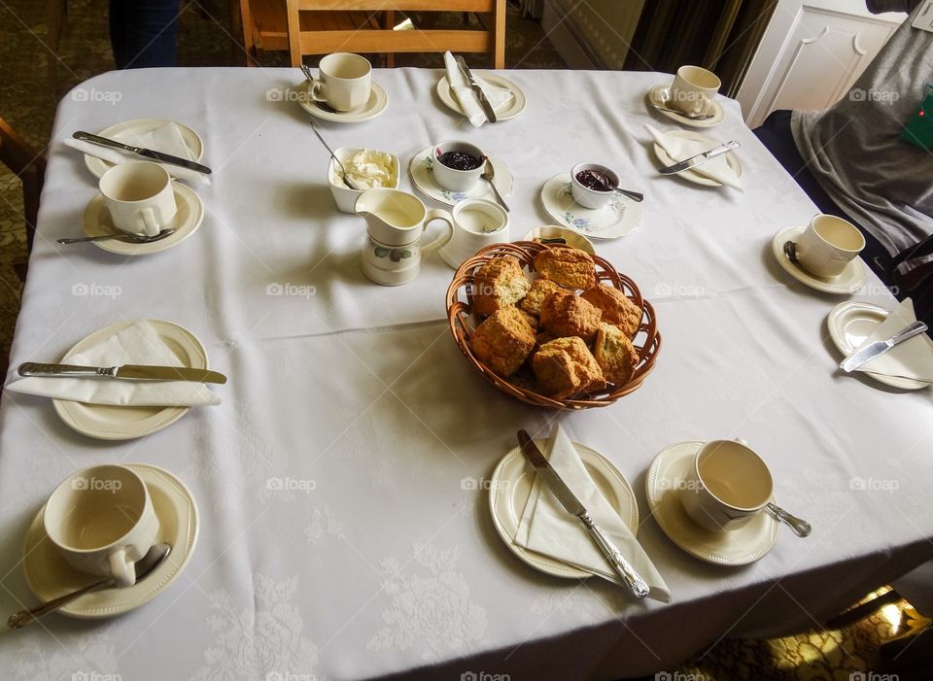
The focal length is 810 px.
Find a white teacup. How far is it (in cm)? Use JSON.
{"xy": [102, 522], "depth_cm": 69.4}
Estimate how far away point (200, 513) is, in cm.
72.9
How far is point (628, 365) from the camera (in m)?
0.827
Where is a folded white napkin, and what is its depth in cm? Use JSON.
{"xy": [121, 391], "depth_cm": 77.8}
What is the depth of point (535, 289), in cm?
89.0
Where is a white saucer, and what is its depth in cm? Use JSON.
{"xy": [129, 597], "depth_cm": 66.4}
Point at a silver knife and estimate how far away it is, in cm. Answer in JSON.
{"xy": [121, 373], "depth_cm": 78.2}
